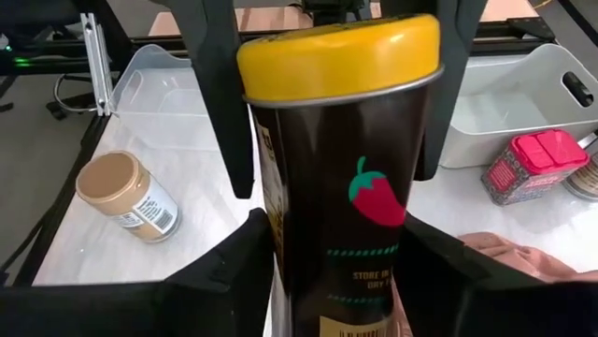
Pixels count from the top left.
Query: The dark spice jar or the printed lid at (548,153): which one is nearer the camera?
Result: The dark spice jar
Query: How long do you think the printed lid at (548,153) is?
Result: About 67 millimetres
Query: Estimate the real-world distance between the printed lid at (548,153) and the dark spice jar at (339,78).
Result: About 358 millimetres
